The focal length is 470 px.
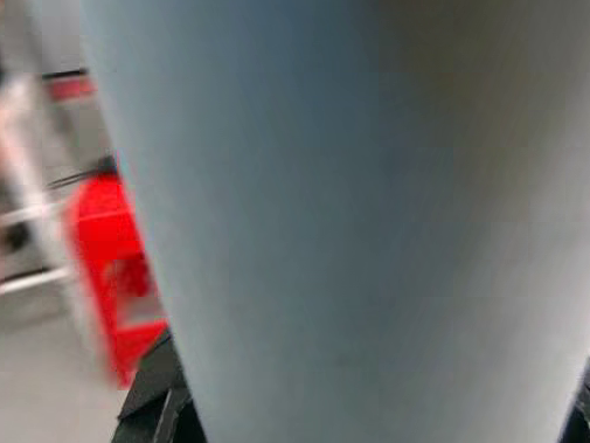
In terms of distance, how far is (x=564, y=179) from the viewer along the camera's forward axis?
0.146ft

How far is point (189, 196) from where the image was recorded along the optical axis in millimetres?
48

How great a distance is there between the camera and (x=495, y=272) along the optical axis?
4.8 cm

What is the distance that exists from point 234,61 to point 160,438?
0.05m

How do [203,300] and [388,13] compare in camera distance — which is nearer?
[388,13]

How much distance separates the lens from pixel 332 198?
0.143 feet

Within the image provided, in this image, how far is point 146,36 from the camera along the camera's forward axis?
42 millimetres

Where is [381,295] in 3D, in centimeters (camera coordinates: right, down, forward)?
(0.9, 0.8, 4.8)

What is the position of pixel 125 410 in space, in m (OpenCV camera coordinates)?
(-0.024, 0.026, 0.067)

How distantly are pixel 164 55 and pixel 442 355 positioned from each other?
1.68 inches

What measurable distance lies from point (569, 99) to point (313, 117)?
0.02 metres

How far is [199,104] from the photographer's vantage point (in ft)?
0.14

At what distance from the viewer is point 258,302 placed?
0.169ft

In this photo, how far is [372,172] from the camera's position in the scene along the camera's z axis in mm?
42

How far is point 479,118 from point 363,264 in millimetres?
17

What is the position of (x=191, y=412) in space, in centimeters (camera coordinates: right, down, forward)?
(-1.5, 2.7, 6.8)

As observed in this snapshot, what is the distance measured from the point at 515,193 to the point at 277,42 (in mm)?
26

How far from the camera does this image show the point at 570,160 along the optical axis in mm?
43
